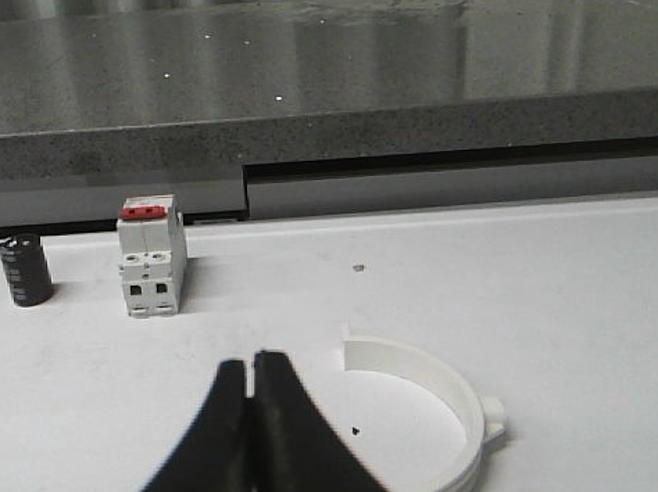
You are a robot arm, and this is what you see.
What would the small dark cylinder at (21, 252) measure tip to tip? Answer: About 51 mm.
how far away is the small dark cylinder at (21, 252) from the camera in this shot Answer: 481 mm from the camera.
